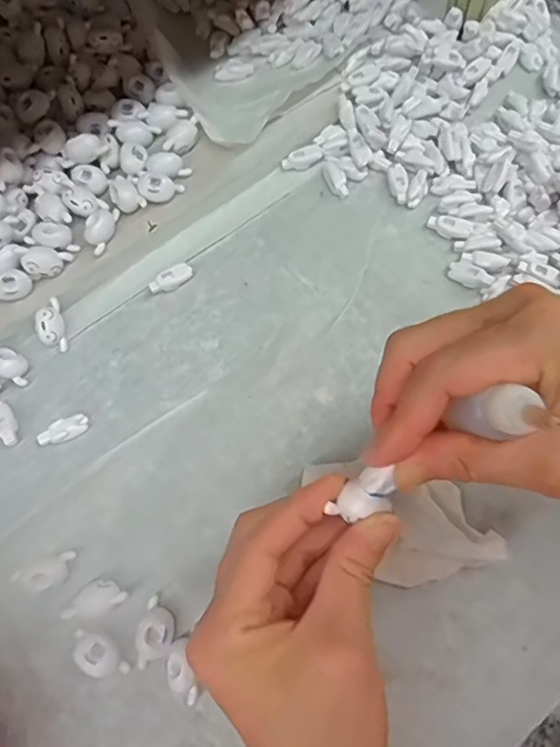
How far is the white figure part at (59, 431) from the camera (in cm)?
32.7
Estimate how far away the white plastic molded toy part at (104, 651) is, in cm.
28.1
